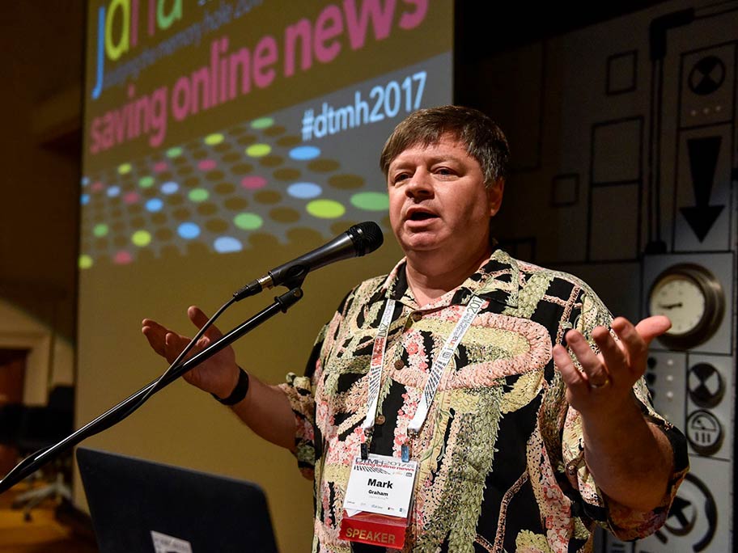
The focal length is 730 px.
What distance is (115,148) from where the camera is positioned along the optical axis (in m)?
3.61

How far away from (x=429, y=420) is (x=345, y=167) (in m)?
1.15

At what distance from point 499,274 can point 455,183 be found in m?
0.20

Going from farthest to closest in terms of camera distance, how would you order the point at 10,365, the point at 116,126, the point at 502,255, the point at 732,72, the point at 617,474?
the point at 10,365 → the point at 116,126 → the point at 732,72 → the point at 502,255 → the point at 617,474

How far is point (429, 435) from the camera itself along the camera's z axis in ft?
4.37

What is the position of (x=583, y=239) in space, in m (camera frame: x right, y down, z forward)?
(0.81, -0.14, 2.77)

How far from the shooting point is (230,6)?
9.53 feet

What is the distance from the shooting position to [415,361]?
1.39 meters

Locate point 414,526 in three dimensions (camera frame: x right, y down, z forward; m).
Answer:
(0.08, 0.44, 1.30)

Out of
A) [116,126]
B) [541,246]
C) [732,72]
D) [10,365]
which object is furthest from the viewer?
[10,365]

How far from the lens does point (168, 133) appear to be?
321 centimetres

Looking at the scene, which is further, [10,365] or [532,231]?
[10,365]

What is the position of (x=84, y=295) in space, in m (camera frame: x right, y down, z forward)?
(-1.47, 0.10, 3.78)

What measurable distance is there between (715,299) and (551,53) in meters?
1.16

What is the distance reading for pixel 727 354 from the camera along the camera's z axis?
7.64 ft

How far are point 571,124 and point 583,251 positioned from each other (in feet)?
1.63

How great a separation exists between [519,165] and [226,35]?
1283 millimetres

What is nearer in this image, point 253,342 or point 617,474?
point 617,474

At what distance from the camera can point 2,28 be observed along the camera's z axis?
22.6 ft

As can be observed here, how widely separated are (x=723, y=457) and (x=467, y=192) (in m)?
1.50

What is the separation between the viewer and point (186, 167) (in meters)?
3.08

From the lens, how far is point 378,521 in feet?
4.30

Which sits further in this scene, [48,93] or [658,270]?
[48,93]
